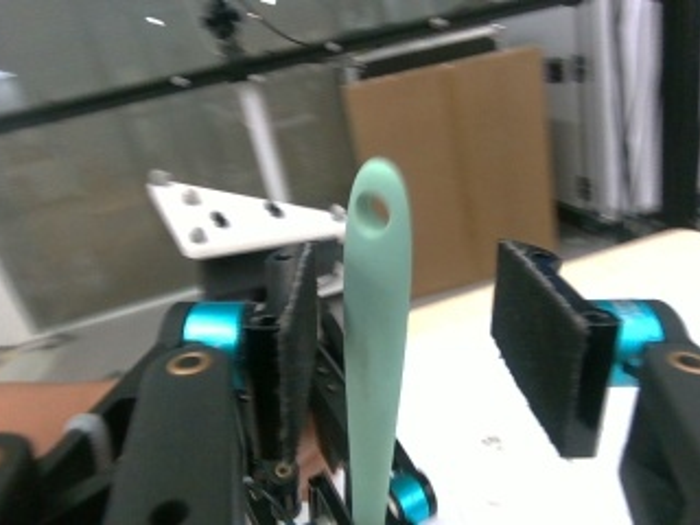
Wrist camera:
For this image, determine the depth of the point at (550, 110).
2.160 m
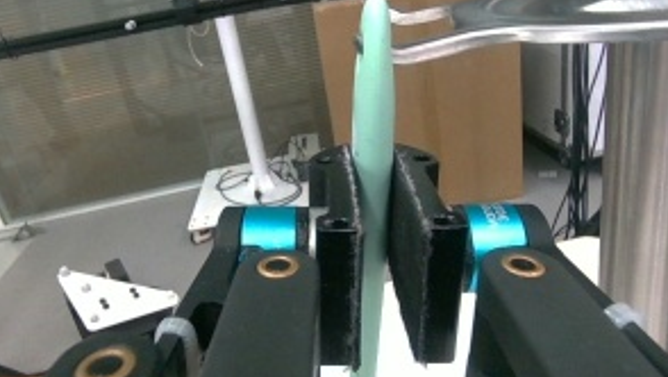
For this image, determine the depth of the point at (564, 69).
1.981 m
